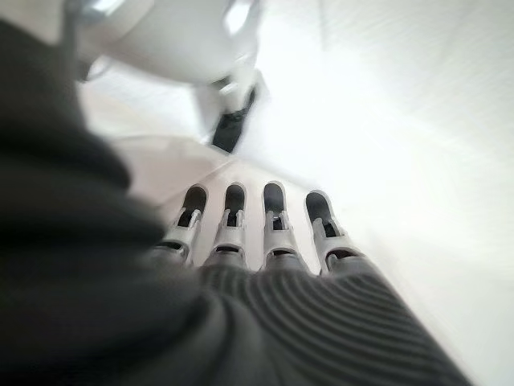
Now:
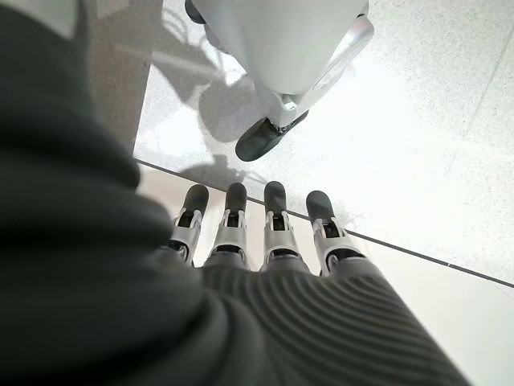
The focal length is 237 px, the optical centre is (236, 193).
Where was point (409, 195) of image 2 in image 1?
[351, 175]
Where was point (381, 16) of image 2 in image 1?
out of view
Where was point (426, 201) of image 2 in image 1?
[365, 183]
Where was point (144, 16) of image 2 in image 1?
out of view
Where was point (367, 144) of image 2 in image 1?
[320, 120]
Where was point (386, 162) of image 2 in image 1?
[335, 141]
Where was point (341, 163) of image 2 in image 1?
[295, 136]
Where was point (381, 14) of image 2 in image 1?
out of view
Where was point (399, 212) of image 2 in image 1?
[340, 191]
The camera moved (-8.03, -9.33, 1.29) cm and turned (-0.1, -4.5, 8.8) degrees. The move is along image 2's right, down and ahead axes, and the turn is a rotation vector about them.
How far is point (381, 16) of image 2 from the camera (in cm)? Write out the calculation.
Same point in image 1: out of view, so can't triangulate
Depth ≈ 46.8 cm
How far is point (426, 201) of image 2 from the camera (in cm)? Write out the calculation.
Same point in image 1: (365, 183)
Lens distortion: small
With the camera's turn undone = (365, 183) rotated by (0.1, 4.5, -8.8) degrees = (387, 160)
Shift in y = 160 - 201 = -41 px
Pixels from centre = 160 - 193 = -33 px
Depth = (focal length * move down - pixels from centre * move ahead) / shift = (237 * (-9.33) - (-33) * 1.29) / (-41) = (-2211.21 - (-42.57)) / (-41) = -2168.64 / (-41) = 52.9 cm
